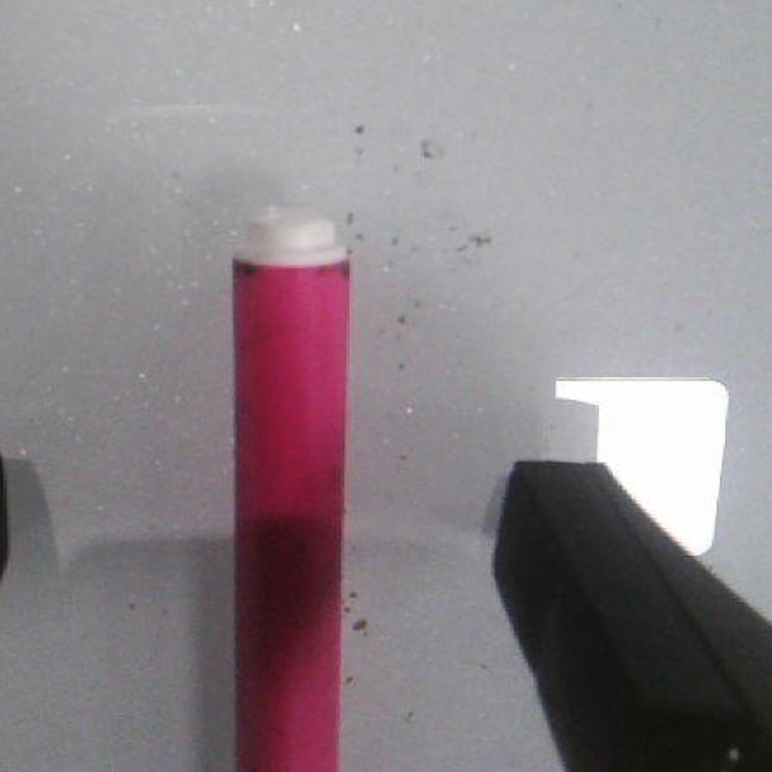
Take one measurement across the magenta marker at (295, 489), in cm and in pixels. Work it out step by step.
True size ≈ 1.5 cm
Opposite edges: (236, 489), (341, 489)
Apparent size = 341 - 236 = 105 px
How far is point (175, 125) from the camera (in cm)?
11.8
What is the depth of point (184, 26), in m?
0.12
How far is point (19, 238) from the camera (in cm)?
12.1
